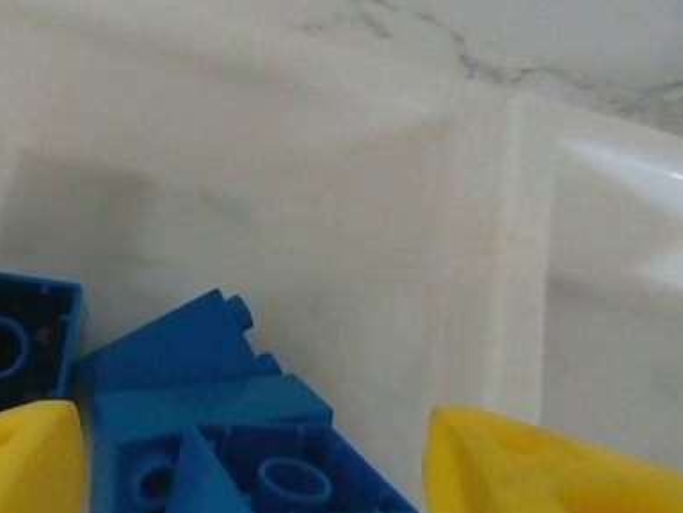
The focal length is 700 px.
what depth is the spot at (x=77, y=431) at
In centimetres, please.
9.0 centimetres.
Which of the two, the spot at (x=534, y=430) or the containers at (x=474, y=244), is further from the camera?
The containers at (x=474, y=244).
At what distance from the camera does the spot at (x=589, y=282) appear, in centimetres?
23.2 centimetres.
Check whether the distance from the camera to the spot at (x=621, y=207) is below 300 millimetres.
Yep.
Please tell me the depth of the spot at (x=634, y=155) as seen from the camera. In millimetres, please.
157 millimetres.
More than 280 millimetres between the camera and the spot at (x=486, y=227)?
Nope.
